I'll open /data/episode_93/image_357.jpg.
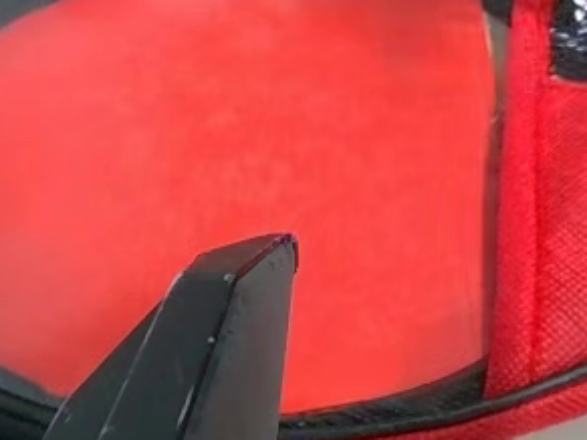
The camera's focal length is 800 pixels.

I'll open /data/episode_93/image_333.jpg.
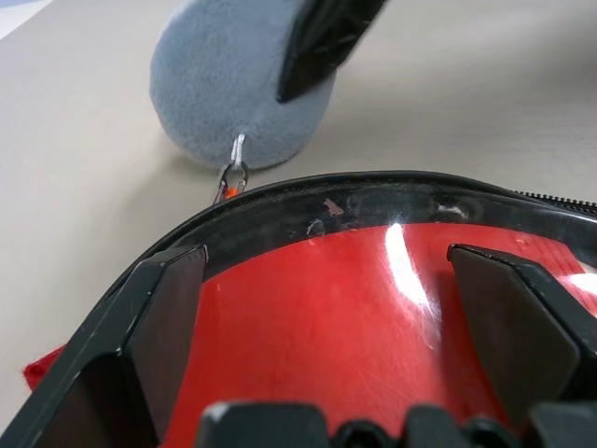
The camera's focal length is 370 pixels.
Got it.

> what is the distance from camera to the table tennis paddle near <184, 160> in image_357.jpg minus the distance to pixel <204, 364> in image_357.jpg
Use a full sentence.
Taking pixel <204, 364> in image_357.jpg as the reference, the table tennis paddle near <184, 160> in image_357.jpg is farther away by 11.0 cm.
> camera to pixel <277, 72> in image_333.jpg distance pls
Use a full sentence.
Pixel <277, 72> in image_333.jpg sits 14.6 cm from the camera.
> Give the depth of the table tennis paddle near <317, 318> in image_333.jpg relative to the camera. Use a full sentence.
The depth of the table tennis paddle near <317, 318> in image_333.jpg is 10.7 cm.
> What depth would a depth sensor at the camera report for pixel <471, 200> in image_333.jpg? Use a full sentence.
Pixel <471, 200> in image_333.jpg appears at a camera distance of 12.1 cm.
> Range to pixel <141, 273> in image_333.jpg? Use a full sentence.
In camera coordinates, pixel <141, 273> in image_333.jpg has a depth of 7.1 cm.
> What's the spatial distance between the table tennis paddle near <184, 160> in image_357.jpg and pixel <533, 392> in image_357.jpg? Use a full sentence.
A straight line from the table tennis paddle near <184, 160> in image_357.jpg to pixel <533, 392> in image_357.jpg would be 9.0 cm long.
